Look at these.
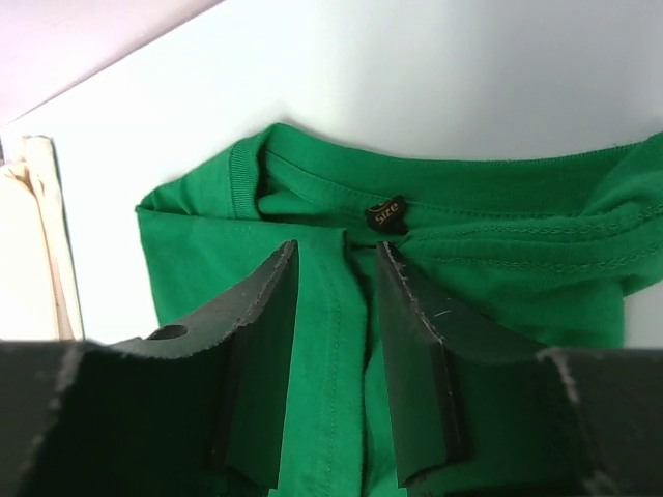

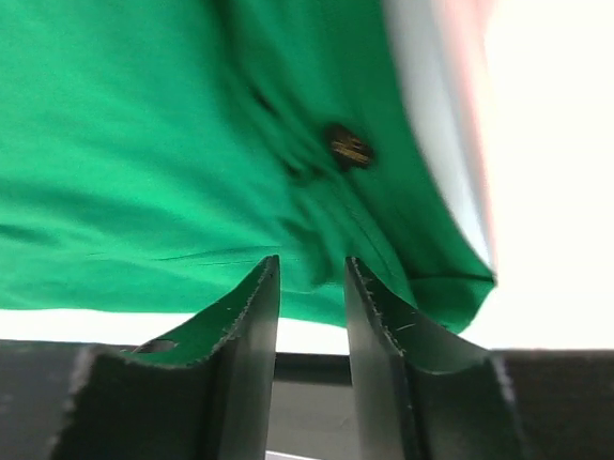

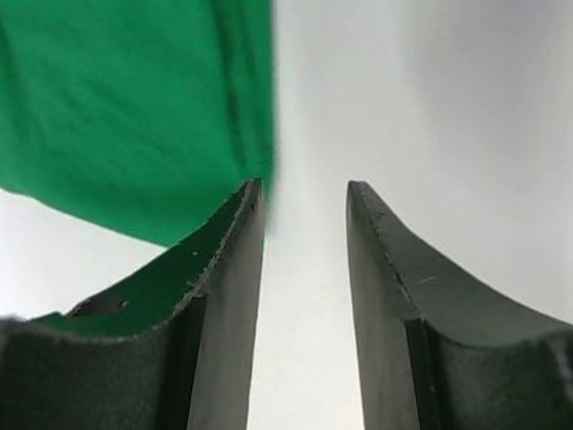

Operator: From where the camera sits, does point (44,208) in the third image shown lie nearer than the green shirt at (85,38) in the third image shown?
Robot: no
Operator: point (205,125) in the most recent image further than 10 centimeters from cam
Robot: yes
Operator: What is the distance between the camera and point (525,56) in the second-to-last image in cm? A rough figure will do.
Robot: Close to 11 centimeters.
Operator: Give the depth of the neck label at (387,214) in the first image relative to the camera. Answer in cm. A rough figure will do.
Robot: Its depth is about 14 centimeters.
